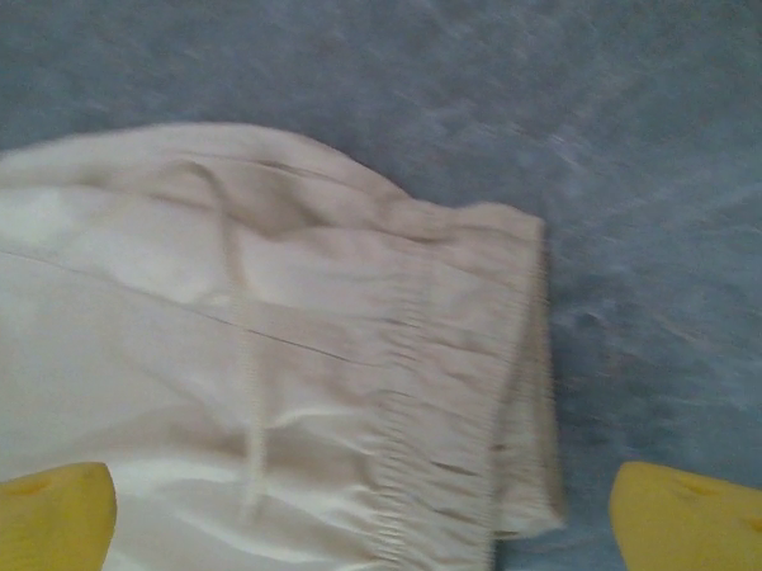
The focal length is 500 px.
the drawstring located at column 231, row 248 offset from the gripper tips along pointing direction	13.2 centimetres
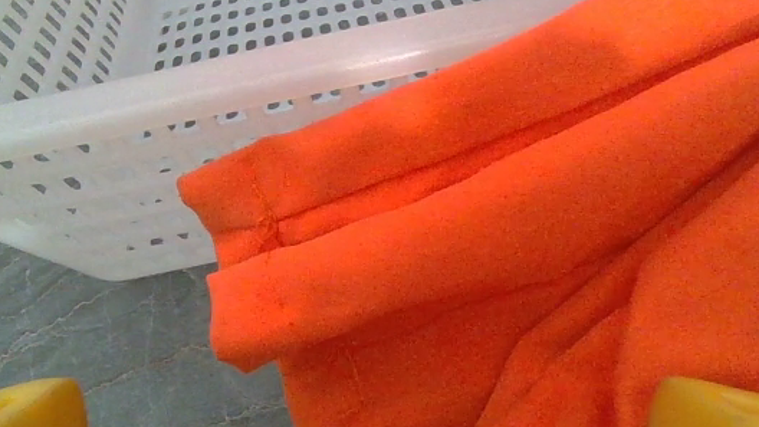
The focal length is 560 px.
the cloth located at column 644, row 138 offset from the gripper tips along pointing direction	2.1 centimetres
